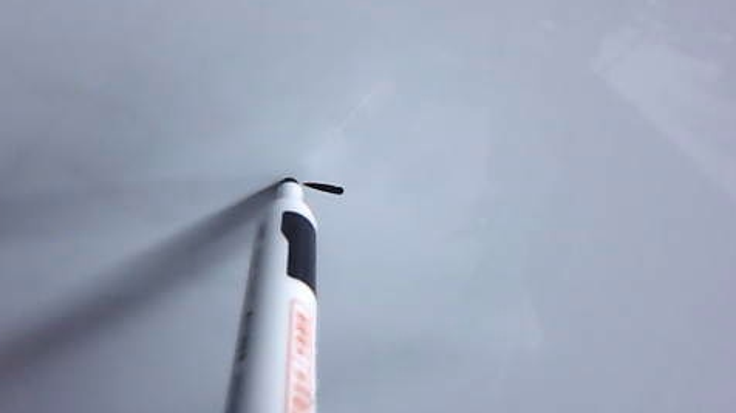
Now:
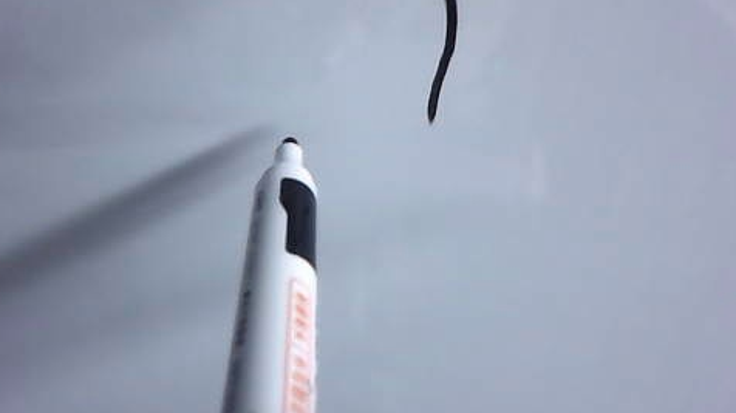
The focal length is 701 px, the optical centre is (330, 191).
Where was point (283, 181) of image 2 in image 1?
moved
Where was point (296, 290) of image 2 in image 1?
moved
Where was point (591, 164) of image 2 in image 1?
[570, 363]
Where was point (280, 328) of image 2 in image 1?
moved
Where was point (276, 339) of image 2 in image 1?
moved
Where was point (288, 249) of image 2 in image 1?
moved
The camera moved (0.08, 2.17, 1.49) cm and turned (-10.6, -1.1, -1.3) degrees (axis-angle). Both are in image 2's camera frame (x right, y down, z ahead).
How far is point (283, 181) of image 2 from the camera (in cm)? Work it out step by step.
Match in image 1: it moved, so can't triangulate
Depth ≈ 15.6 cm
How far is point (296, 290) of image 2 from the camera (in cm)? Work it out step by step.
Match in image 1: it moved, so can't triangulate
Depth ≈ 12.7 cm
